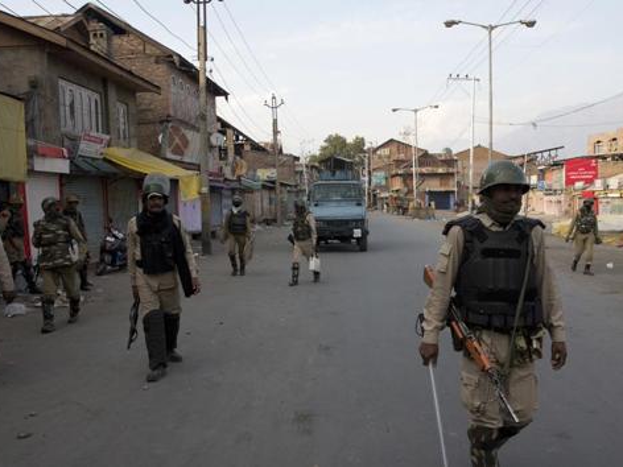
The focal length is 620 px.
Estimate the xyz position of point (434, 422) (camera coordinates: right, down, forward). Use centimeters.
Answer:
(86, 132, 434)

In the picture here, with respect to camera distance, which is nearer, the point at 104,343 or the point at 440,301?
the point at 440,301

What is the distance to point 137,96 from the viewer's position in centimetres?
2431

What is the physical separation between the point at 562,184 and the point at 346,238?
125 ft

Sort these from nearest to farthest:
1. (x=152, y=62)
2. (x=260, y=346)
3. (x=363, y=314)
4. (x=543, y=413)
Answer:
(x=543, y=413) → (x=260, y=346) → (x=363, y=314) → (x=152, y=62)

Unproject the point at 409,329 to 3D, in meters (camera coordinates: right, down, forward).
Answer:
(1.20, 1.17, 7.61)

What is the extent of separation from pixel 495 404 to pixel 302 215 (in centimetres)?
923

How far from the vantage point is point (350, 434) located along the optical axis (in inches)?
163

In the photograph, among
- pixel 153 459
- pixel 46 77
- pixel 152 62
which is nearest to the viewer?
pixel 153 459

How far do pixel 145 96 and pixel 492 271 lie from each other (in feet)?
76.3

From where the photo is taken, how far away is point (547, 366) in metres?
5.79

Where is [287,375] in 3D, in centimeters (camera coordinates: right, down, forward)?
(-22, 129, 564)

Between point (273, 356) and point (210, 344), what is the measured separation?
0.94 meters

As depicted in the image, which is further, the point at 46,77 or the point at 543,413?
the point at 46,77

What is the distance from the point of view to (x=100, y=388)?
5.31m

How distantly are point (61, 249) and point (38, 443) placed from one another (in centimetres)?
426

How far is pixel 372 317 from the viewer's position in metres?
8.44

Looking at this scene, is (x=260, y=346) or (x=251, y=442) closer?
(x=251, y=442)

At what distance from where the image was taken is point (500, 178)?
3129mm

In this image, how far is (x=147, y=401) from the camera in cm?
492

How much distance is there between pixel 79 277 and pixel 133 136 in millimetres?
8875

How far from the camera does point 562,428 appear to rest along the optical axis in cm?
423

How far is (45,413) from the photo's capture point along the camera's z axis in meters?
4.70
